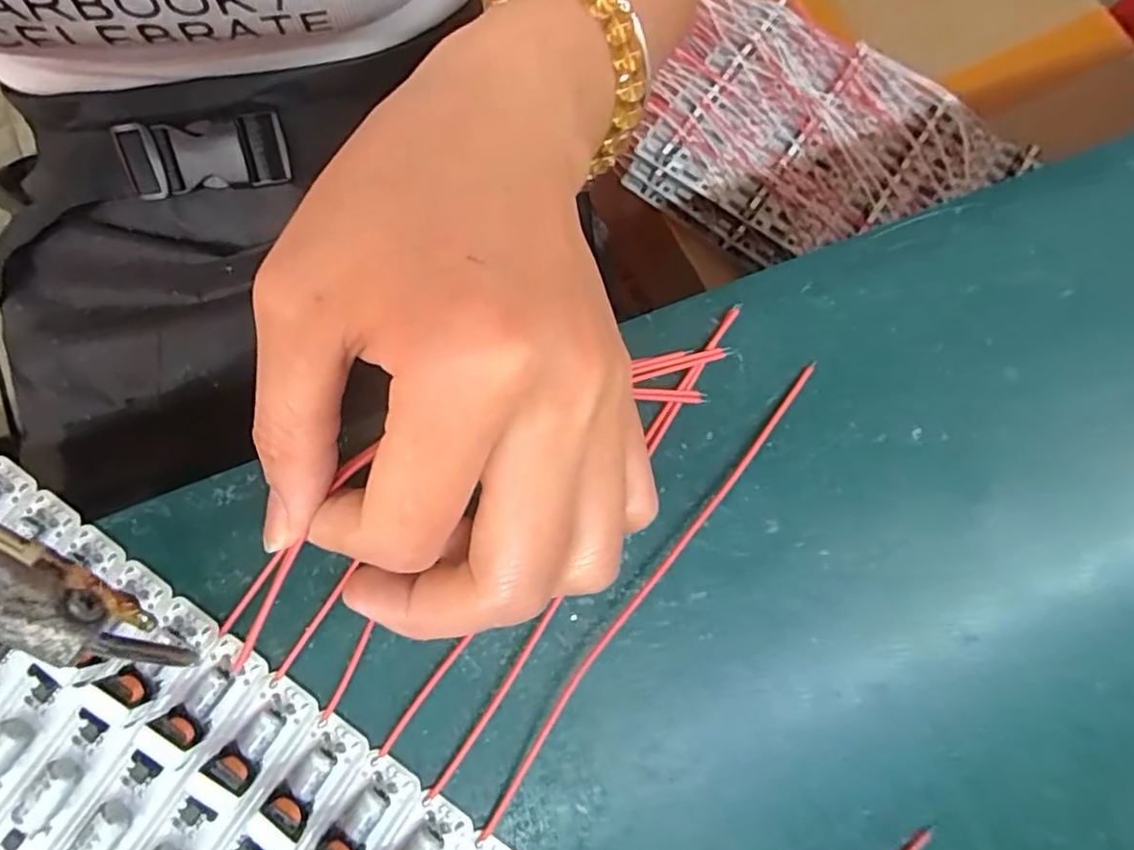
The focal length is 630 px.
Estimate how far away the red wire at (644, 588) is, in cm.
15.5
